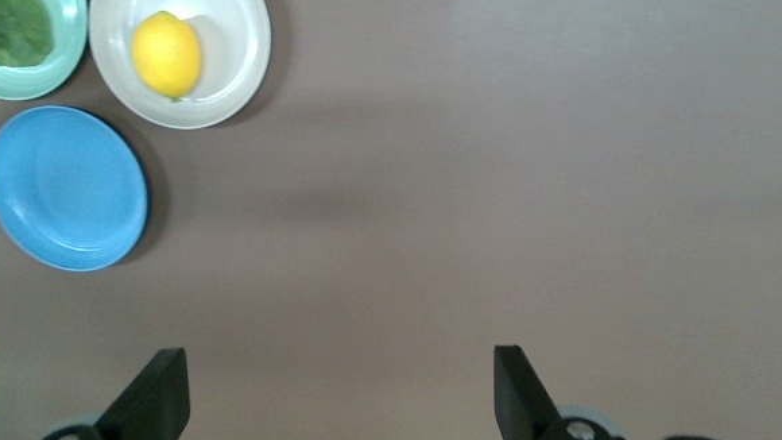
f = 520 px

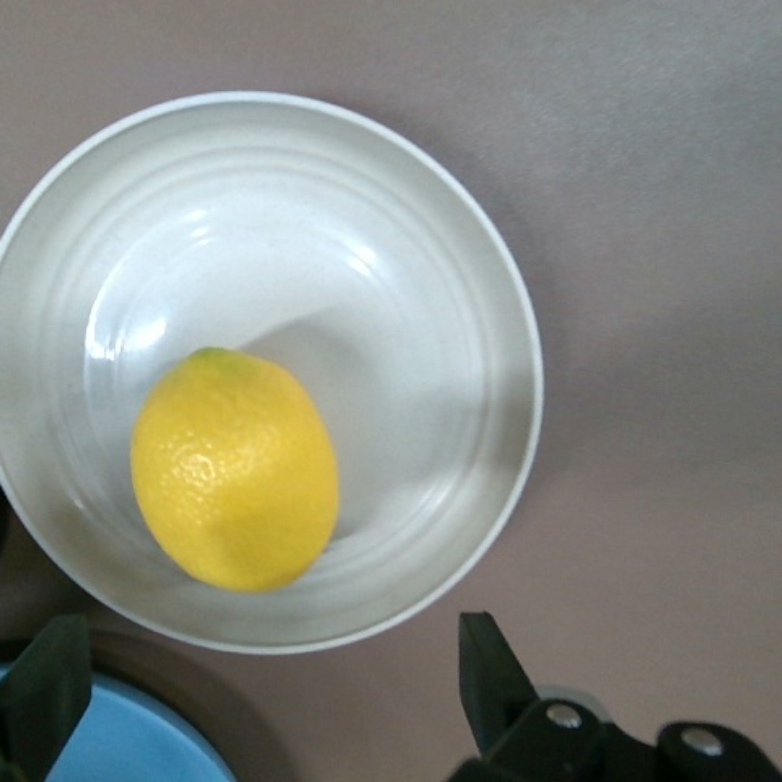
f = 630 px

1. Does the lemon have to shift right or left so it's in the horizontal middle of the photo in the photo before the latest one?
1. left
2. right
2.
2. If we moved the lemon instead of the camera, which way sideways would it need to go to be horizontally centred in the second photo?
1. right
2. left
1.
